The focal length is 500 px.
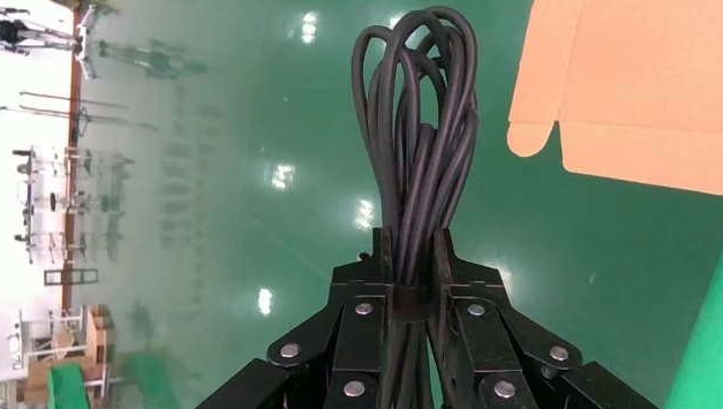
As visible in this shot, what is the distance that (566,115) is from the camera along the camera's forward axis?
1.604ft

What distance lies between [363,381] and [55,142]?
422.7 centimetres

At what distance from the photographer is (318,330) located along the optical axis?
4.55 inches

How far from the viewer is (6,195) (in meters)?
3.58

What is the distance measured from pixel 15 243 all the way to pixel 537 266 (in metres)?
4.08

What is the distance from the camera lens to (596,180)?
1.546ft

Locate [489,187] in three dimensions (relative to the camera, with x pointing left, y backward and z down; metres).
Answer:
(-0.149, -0.577, -0.020)

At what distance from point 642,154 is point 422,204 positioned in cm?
36.3

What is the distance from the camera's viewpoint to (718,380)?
1.257ft

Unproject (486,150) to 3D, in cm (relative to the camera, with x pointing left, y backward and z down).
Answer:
(-14.5, -58.2, -6.3)

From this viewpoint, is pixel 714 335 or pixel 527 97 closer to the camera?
pixel 714 335

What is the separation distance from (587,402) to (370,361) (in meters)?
0.04

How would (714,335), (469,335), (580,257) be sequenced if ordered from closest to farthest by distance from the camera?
(469,335)
(714,335)
(580,257)

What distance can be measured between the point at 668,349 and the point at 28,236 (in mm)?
4185

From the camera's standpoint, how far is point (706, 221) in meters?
0.40

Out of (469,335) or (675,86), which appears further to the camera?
(675,86)

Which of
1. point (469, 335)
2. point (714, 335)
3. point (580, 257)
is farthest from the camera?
point (580, 257)

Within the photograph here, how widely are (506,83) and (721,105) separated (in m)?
0.22

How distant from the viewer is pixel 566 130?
48.9cm

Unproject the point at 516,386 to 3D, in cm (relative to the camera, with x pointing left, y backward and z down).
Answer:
(-2.9, -9.0, 3.4)

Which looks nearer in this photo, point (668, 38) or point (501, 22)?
point (668, 38)

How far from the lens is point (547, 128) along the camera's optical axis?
1.677 feet

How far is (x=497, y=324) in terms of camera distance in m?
0.11
